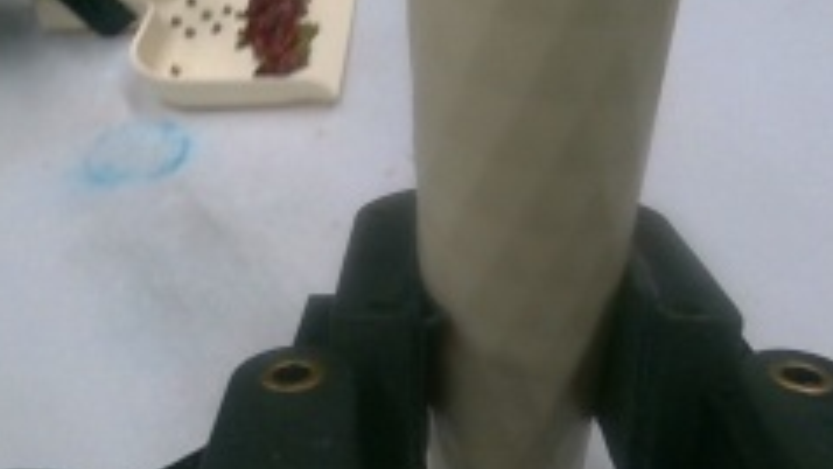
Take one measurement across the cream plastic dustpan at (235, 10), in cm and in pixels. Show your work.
True size ≈ 11.5 cm
Opposite edges: (145, 10), (351, 10)
Size in the image = 351 - 145 = 206 px
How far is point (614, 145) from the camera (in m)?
0.073
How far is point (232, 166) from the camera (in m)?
0.345
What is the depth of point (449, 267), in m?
0.082
